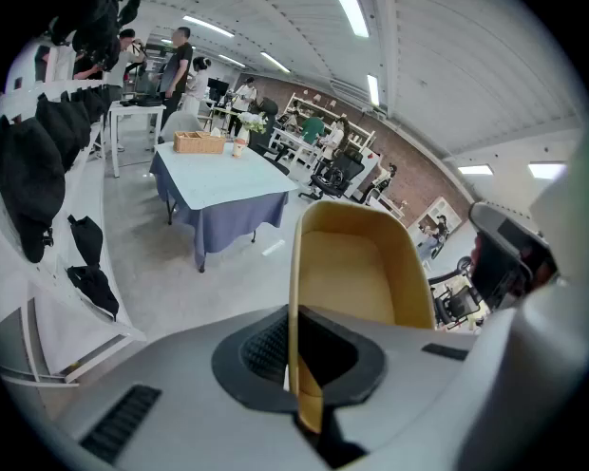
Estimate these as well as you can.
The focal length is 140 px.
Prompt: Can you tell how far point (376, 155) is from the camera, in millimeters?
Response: roughly 3345 mm

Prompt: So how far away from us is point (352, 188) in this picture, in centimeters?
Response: roughly 394.3 cm

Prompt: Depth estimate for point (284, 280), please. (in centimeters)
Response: roughly 123.4 cm

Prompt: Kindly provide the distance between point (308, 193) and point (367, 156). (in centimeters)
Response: roughly 225.8 cm

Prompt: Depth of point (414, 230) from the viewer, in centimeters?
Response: roughly 357.3 cm

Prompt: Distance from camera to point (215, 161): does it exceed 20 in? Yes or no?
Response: yes

